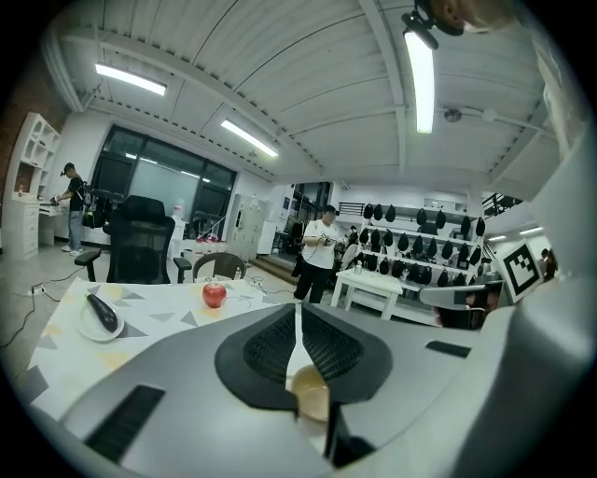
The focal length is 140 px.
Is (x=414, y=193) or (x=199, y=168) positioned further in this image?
(x=414, y=193)

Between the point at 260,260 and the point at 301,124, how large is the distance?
11.416 feet

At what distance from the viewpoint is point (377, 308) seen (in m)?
2.035

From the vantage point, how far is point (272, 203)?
4.944 metres

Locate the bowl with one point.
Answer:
[311,393]

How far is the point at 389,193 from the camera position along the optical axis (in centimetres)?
669.2

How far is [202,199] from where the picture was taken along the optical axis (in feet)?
10.954

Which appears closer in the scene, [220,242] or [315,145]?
[315,145]

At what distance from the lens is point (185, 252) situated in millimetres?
2773

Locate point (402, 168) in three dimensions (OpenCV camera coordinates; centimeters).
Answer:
(210.0, -134.5, 225.6)

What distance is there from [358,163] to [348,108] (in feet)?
5.051

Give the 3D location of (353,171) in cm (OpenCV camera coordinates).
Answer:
(135.6, -156.5, 309.5)

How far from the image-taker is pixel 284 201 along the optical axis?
5391mm

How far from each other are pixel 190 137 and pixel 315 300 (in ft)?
14.155

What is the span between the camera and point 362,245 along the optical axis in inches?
89.80

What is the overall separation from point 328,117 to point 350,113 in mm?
338

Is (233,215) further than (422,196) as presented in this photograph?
No

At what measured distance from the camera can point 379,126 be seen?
166.1cm
